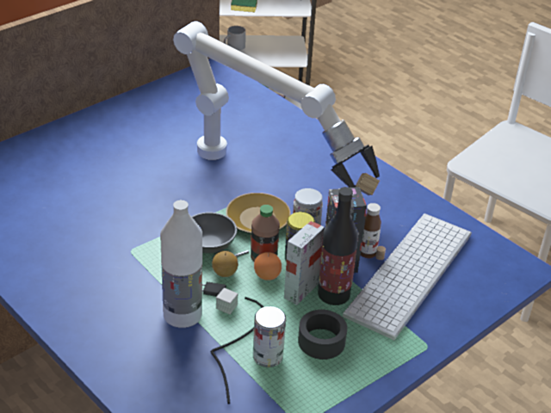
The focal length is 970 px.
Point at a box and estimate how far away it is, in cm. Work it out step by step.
Pixel: (303, 262)
Edge pixels: (299, 302), (307, 224)
Size in pixels = √((307 − 299)² + (302 − 224)²) = 78 px
Physical size ≈ 18.5 cm
Distance = focal length × physical size / size in pixels = 970 × 18.5 / 78 = 230.1 cm
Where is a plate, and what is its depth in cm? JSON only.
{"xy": [250, 208], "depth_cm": 246.8}
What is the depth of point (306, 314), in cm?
211.9
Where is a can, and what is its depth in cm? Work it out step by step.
Pixel: (269, 336)
Edge pixels: (267, 367), (270, 307)
Size in pixels = √((270 − 267)² + (367 − 307)²) = 60 px
Physical size ≈ 13.1 cm
Distance = focal length × physical size / size in pixels = 970 × 13.1 / 60 = 211.8 cm
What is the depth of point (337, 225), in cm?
208.9
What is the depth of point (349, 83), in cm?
453.5
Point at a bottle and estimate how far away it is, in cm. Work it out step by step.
Pixel: (338, 253)
Edge pixels: (323, 244), (355, 247)
Size in pixels = √((355 − 323)² + (247 − 244)²) = 32 px
Physical size ≈ 7.1 cm
Distance = focal length × physical size / size in pixels = 970 × 7.1 / 32 = 215.2 cm
